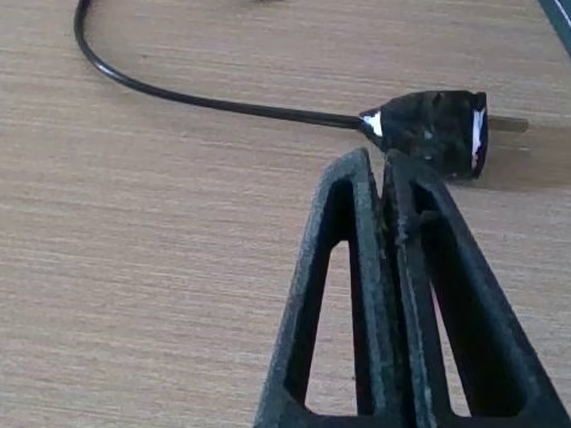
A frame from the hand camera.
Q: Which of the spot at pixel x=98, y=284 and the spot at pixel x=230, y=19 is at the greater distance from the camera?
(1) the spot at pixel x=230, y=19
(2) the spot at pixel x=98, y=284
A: 1
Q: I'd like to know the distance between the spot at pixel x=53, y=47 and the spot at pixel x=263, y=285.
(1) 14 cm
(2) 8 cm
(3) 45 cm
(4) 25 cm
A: 1
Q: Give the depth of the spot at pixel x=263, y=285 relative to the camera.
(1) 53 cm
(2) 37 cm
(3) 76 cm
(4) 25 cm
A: 4
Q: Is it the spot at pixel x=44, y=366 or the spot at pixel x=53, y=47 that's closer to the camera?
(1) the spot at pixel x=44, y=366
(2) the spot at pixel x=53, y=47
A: 1
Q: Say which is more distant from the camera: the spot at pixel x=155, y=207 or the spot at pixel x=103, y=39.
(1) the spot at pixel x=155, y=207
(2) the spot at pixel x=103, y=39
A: 2
